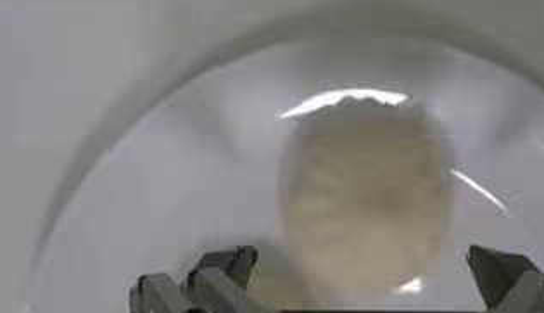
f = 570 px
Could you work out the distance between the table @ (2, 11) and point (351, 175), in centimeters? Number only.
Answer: 19.4
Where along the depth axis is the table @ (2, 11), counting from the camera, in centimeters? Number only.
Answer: 29.5
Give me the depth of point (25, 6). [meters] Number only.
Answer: 0.295
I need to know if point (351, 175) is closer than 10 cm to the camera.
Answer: no
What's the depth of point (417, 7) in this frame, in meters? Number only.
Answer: 0.285
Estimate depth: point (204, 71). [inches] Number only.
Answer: 11.5
